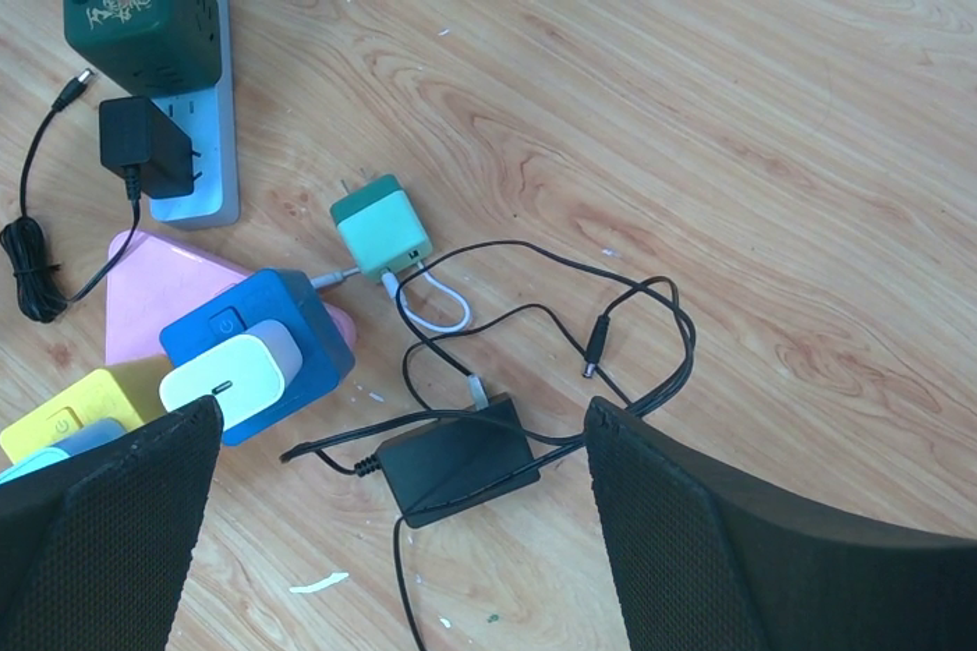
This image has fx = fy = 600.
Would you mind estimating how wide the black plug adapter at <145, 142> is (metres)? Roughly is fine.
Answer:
Close to 0.05 m.
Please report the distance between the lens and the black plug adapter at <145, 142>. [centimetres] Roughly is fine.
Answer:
Depth: 29 cm.
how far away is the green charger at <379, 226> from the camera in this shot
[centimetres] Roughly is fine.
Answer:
32 cm, roughly.
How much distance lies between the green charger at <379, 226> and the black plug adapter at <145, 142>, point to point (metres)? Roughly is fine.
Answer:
That's roughly 0.12 m.
